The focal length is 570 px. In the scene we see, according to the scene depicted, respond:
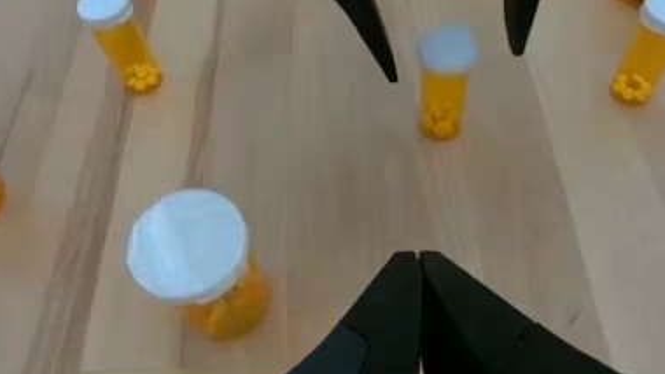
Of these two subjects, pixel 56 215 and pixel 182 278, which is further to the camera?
pixel 56 215

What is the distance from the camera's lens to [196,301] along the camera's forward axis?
8.12 inches

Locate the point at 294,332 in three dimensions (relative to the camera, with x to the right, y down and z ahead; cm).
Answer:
(-1.7, 6.6, 25.8)

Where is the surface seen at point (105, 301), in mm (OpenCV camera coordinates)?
(-108, 54, 276)

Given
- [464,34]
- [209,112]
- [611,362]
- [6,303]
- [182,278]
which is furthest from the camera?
[209,112]

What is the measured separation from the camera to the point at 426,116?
0.295 metres

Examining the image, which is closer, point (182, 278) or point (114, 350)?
point (182, 278)

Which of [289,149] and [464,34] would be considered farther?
[289,149]

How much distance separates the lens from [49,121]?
0.338 metres

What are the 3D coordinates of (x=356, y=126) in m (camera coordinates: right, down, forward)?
(0.014, -0.034, 0.315)

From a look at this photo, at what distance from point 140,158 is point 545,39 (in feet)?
0.809

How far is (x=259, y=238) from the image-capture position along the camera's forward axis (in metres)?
0.285

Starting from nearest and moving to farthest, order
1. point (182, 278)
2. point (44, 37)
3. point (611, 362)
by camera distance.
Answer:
point (182, 278) → point (611, 362) → point (44, 37)

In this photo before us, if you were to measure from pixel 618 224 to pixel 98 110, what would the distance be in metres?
0.292

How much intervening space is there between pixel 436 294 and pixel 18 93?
34.6 centimetres

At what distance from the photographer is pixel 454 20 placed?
13.79 inches

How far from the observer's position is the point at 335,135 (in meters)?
0.313

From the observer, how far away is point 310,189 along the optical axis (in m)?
0.297

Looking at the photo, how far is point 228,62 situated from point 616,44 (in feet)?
0.772

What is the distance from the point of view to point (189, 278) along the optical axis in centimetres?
20.6

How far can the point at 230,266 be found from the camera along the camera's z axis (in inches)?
8.15

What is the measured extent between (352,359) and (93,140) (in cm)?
30.0

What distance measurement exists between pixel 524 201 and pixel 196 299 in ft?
0.545
